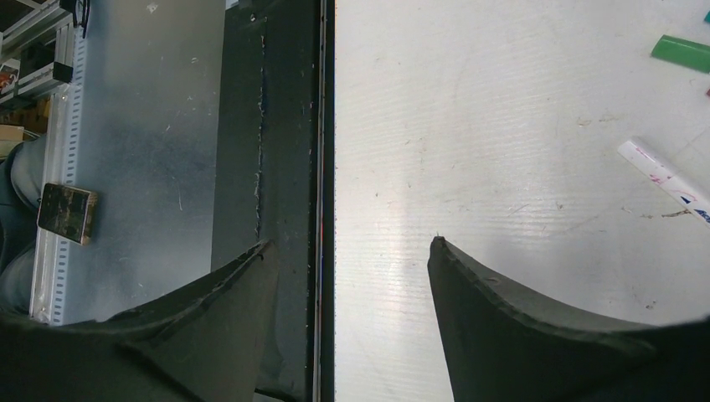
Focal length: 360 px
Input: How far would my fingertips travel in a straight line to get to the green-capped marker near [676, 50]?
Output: Roughly 22.0 centimetres.
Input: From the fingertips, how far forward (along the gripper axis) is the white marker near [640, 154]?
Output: Roughly 7.8 centimetres.
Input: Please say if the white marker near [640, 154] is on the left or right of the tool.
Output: Right.
